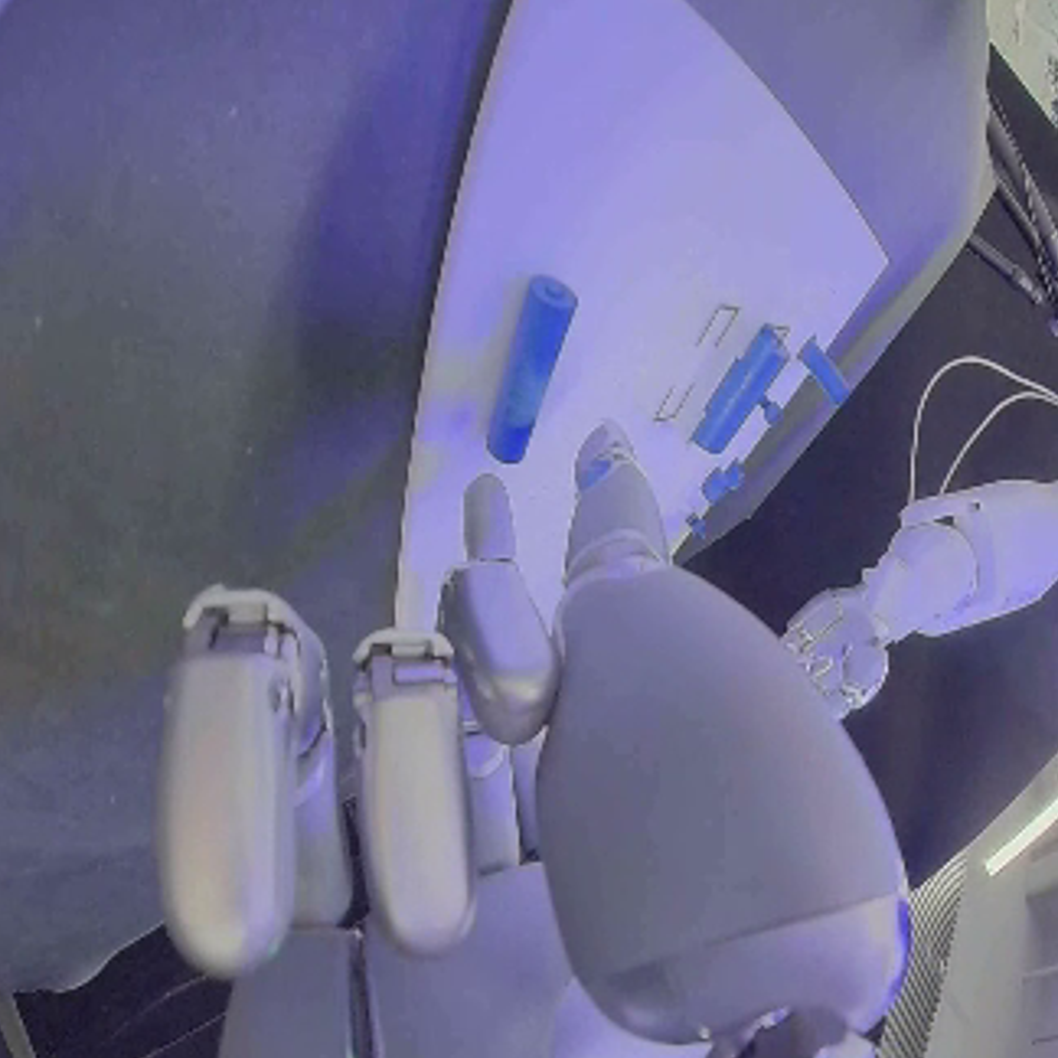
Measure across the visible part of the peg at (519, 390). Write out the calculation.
Actual size ~ 4.9 cm
Edge pixels: (497, 457), (557, 277)
Size in pixels = sqrt((557 - 497)**2 + (457 - 277)**2) = 190 px
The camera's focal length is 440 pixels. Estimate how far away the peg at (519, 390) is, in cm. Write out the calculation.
Distance from the camera = focal length * actual size / size in pixels = 440 * 4.9 / 190 = 11.3 cm
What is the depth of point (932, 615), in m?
0.345
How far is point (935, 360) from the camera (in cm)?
55.6
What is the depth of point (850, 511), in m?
0.713
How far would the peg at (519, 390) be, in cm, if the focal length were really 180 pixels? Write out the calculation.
Distance from the camera = focal length * actual size / size in pixels = 180 * 4.9 / 190 = 4.6 cm
